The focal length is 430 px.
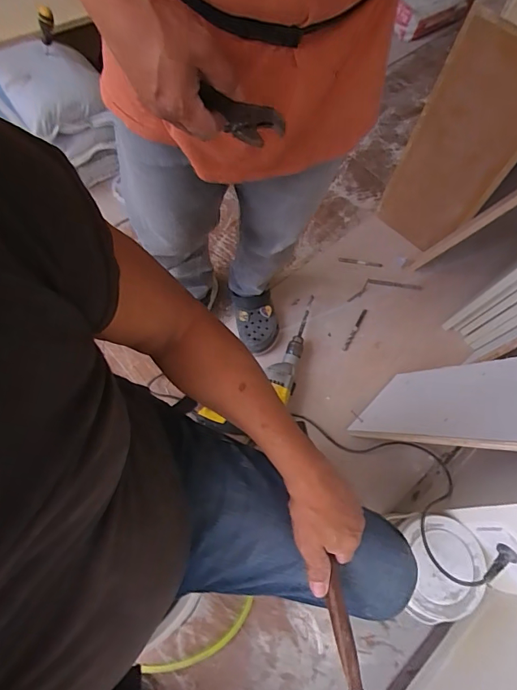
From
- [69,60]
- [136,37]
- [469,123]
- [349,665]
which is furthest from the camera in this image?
[69,60]

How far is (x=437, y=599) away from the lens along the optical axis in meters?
0.756

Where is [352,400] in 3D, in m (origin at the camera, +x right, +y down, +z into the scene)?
(0.237, 0.138, 1.080)

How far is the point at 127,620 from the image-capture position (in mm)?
363

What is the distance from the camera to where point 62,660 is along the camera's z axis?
319 millimetres

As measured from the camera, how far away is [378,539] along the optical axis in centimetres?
55.5

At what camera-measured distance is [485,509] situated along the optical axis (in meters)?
0.703

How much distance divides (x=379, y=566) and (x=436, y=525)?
0.337m

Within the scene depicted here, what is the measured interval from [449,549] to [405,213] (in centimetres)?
86.8

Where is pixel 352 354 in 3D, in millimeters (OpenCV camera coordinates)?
(250, 24, 1146)

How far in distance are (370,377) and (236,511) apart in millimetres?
684

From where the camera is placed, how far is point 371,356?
1.149 metres

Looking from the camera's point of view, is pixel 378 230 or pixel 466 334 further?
pixel 378 230

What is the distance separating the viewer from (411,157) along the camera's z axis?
1.115 m

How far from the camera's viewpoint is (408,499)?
3.319 feet

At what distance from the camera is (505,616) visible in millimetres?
789

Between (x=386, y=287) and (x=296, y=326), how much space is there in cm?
29.1

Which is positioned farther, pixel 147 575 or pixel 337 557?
pixel 337 557

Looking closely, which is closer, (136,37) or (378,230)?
(136,37)

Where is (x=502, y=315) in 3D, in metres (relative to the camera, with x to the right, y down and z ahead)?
(0.585, -0.071, 1.023)

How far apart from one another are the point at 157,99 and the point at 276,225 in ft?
1.177

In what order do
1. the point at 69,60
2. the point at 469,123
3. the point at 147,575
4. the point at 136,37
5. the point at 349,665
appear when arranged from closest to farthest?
1. the point at 136,37
2. the point at 147,575
3. the point at 349,665
4. the point at 469,123
5. the point at 69,60

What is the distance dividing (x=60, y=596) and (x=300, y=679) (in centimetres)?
77.8
